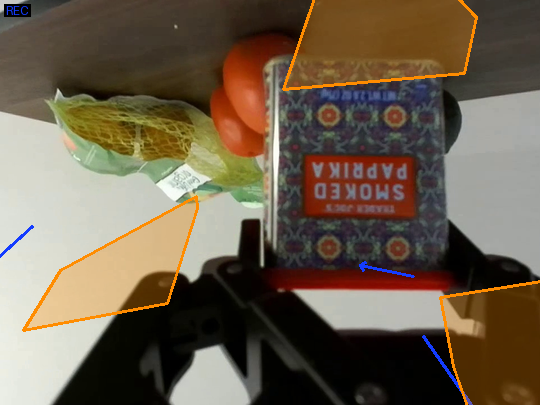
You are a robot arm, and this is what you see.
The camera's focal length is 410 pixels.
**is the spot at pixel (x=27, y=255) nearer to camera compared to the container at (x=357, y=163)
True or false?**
False.

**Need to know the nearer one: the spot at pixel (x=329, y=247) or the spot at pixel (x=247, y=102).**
The spot at pixel (x=329, y=247).

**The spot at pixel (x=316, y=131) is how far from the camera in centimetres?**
About 13.9 cm.

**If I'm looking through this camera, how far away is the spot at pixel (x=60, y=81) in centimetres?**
About 31.5 cm.

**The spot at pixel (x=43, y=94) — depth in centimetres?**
About 34.3 cm.

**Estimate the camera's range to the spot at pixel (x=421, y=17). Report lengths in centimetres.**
About 23.1 cm.

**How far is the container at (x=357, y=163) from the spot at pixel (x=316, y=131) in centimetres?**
About 1.8 cm.

